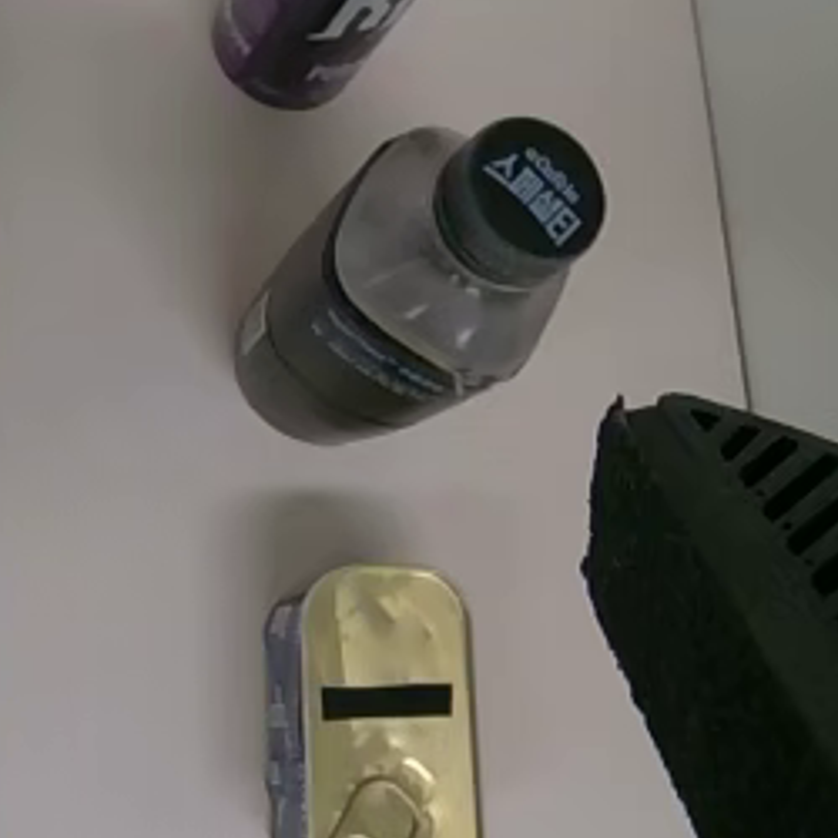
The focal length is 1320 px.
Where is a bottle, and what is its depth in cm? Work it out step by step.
Location: (417, 289)
Endpoints: (331, 206), (521, 365)
Apparent size = sqrt((521 - 331)^2 + (365 - 206)^2) = 248 px
Physical size: about 6.8 cm
Distance from the camera = focal length * physical size / apparent size = 1320 * 6.8 / 248 = 36.2 cm
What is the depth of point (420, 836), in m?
0.393
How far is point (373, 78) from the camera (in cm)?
51.5
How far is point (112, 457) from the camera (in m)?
0.445
